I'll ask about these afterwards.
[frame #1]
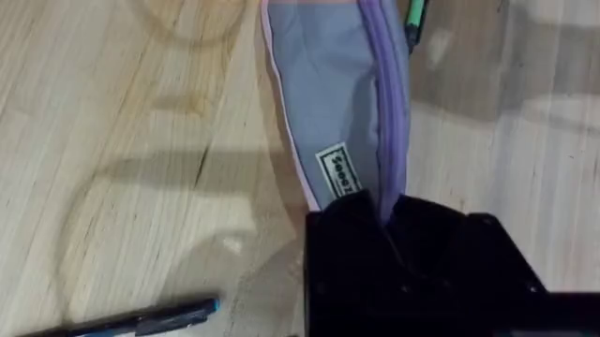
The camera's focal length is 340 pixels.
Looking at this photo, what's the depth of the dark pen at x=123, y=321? Around 228 millimetres.
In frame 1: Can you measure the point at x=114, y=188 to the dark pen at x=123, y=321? Around 90 millimetres.
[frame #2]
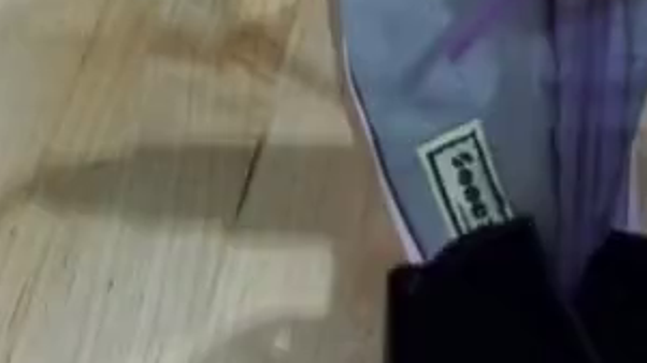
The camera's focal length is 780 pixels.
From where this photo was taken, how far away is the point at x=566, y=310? Around 160 millimetres.
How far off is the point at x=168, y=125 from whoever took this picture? Around 272 millimetres.
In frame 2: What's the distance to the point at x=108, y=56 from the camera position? Around 275 millimetres.
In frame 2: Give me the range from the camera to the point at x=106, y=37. Around 275 millimetres.
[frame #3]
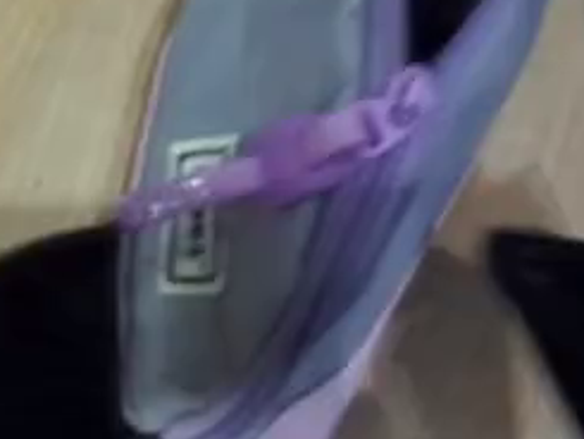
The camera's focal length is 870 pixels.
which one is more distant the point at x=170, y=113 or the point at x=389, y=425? The point at x=389, y=425.
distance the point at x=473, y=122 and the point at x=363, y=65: Around 27 millimetres.
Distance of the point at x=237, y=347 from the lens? Around 200 millimetres.
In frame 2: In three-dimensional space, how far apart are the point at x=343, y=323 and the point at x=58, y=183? Around 106 millimetres.
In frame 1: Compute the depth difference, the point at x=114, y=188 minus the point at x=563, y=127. Around -70 millimetres.
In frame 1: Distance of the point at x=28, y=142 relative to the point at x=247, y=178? Around 151 millimetres.
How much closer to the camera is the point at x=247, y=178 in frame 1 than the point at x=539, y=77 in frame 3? 54 millimetres.
